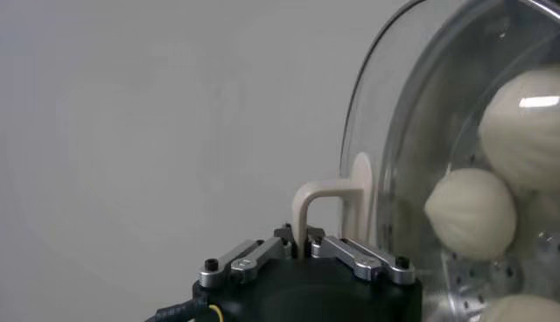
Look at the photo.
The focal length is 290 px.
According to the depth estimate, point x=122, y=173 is 0.521 m from the camera.
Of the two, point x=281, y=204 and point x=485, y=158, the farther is point x=281, y=204.
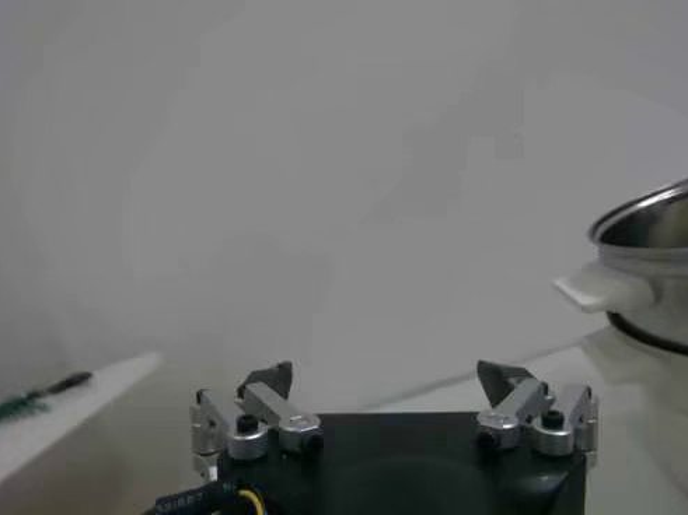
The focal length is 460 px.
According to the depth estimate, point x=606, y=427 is 0.474 m from the camera.
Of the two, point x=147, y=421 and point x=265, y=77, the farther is point x=147, y=421.
